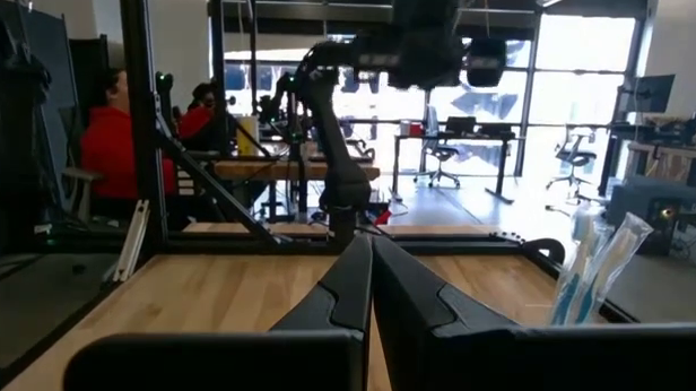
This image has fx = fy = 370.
[request] What distance is pixel x=620, y=211 from the camera at?
(a) 20.4 ft
(b) 82.1 ft
(c) 41.0 ft
(d) 10.2 ft
[reply] d
[request] What distance is pixel x=330, y=290 from the camera at?
(a) 0.2 ft
(b) 0.1 ft
[reply] a
[request] What distance is pixel x=140, y=72 from the camera at?
(a) 1.1 ft
(b) 0.6 ft
(c) 2.0 ft
(d) 0.3 ft
[reply] c
[request] What distance is pixel x=680, y=118 from the camera at?
(a) 5.9 ft
(b) 10.7 ft
(c) 19.4 ft
(d) 3.3 ft
[reply] b
[request] What distance is pixel x=530, y=131 from the camera at?
(a) 15.1 ft
(b) 30.2 ft
[reply] a
[request] What distance is pixel x=394, y=170 from the camera at?
(a) 2.0 ft
(b) 14.9 ft
(c) 3.9 ft
(d) 7.6 ft
[reply] b
[request] How far from pixel x=530, y=131 is pixel x=330, y=290?
(a) 25.9 ft
(b) 11.0 ft
(c) 16.9 ft
(d) 39.8 ft
[reply] c
[request] How far away does pixel x=660, y=286 sit from the point where this was shot?
(a) 7.8 ft
(b) 11.8 ft
(c) 26.6 ft
(d) 17.7 ft
[reply] a
